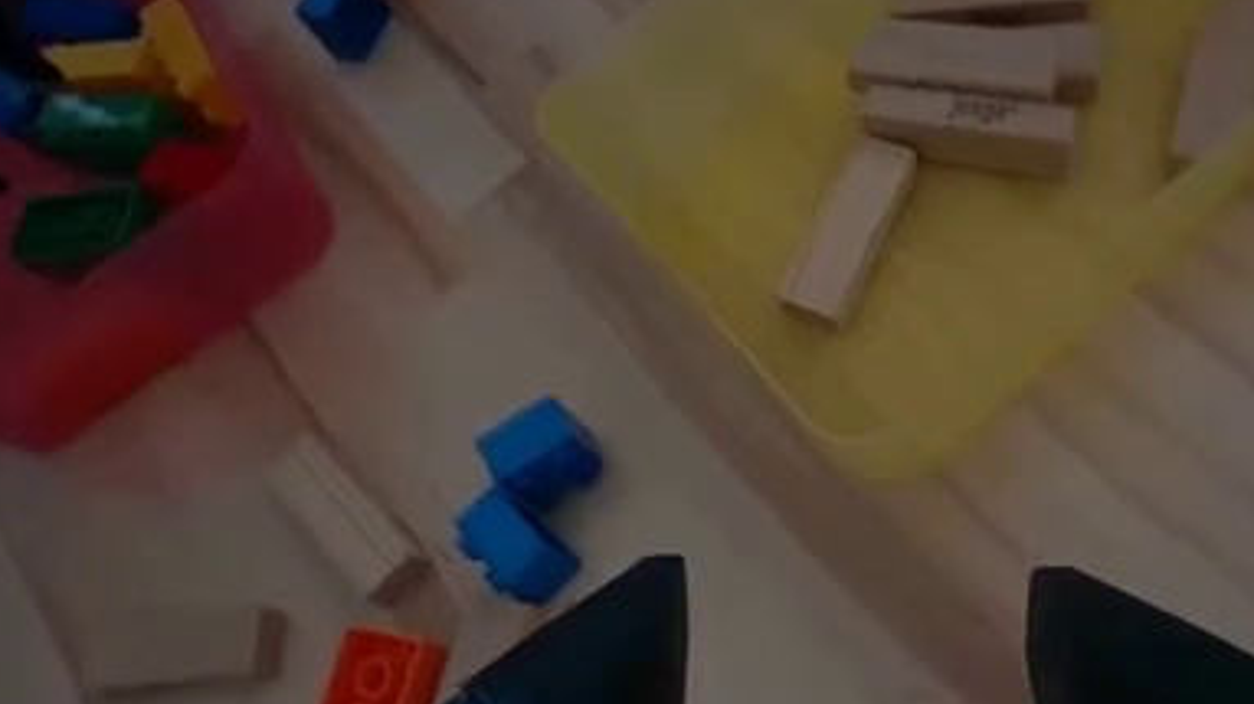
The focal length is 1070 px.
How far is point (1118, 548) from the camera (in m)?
0.340
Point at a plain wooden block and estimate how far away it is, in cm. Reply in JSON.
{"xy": [924, 54], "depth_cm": 38.9}
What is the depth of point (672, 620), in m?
0.094
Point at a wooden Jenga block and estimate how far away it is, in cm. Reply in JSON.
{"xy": [158, 646], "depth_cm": 39.9}
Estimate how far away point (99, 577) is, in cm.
43.0
